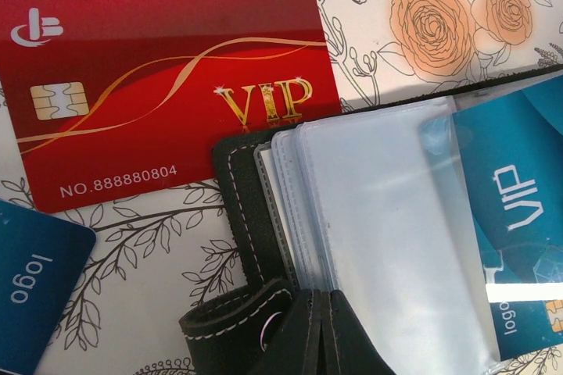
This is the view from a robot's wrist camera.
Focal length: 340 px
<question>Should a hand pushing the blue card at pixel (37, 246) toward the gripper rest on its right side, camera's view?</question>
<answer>no</answer>
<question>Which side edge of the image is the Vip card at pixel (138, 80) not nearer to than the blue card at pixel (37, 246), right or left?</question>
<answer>left</answer>
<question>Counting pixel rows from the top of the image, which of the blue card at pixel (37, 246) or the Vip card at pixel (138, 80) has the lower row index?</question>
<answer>the Vip card</answer>
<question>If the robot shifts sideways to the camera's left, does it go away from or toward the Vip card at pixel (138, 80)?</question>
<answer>toward</answer>
